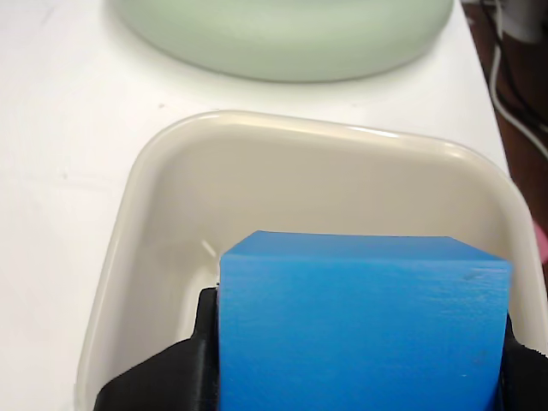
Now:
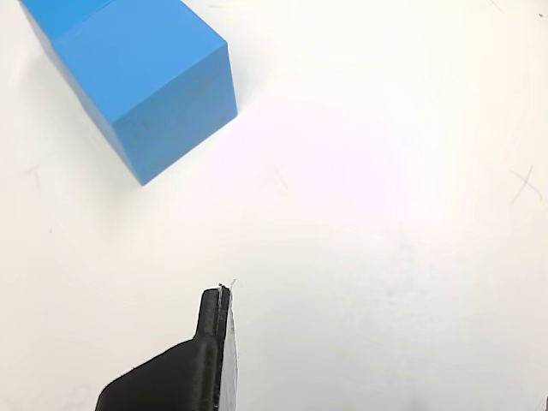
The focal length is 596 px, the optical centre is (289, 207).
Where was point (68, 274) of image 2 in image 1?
out of view
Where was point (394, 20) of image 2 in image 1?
out of view
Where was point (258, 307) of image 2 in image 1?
out of view
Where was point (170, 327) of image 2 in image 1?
out of view
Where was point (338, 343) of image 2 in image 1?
out of view
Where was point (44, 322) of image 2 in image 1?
out of view
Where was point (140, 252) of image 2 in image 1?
out of view
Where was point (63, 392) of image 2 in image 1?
out of view
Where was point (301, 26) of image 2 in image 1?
out of view
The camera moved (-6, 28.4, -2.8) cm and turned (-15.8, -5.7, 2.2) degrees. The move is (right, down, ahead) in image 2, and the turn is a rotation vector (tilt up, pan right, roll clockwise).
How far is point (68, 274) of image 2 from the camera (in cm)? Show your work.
Same point in image 1: out of view, so can't triangulate
Depth ≈ 21.9 cm
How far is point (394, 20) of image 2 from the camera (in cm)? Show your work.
Same point in image 1: out of view, so can't triangulate
Depth ≈ 26.4 cm
